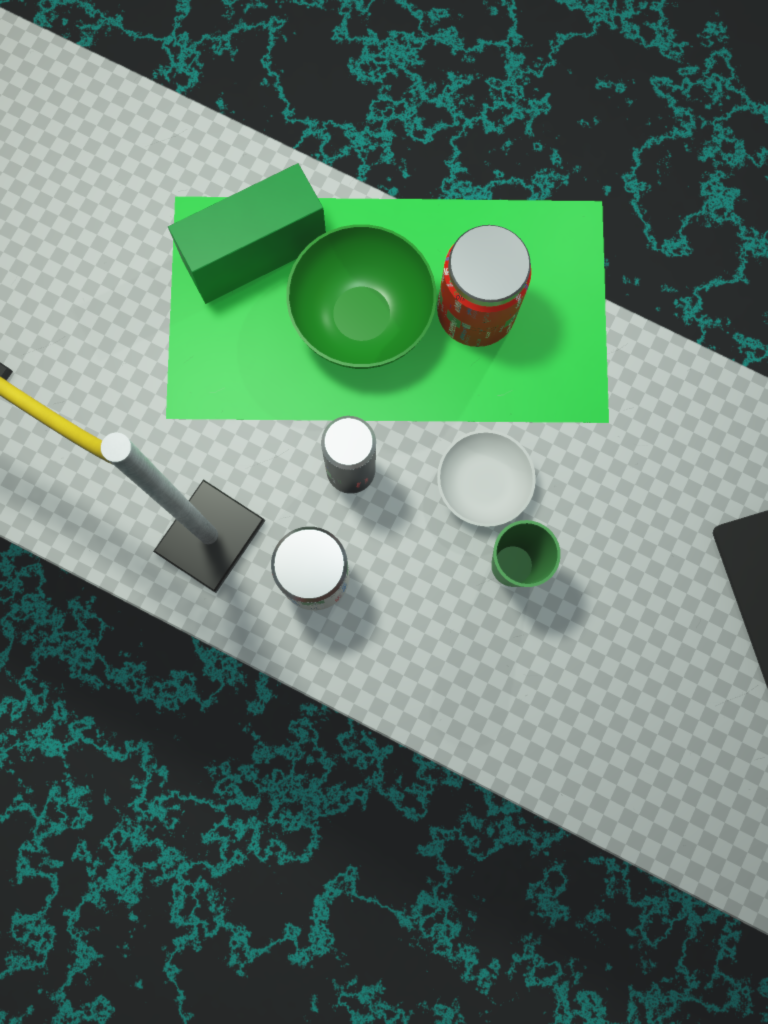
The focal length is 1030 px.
Operator: Is the camera more than 200cm away from the jar at [483, 285]?
(A) Yes (B) No
Robot: (B) No
Operator: Between pixel [525, 253] and the cup at [525, 554], how far is it?
(A) 19.5cm (B) 31.2cm
Robot: (B) 31.2cm
Operator: Based on this photo, what's the distance between pixel [671, 727] and the jar at [483, 285]?
(A) 49.5cm (B) 25.9cm
Robot: (A) 49.5cm
Operator: How far is it from pixel [281, 131] over to the can at [311, 568]?
(A) 127.1cm (B) 79.7cm
Robot: (A) 127.1cm
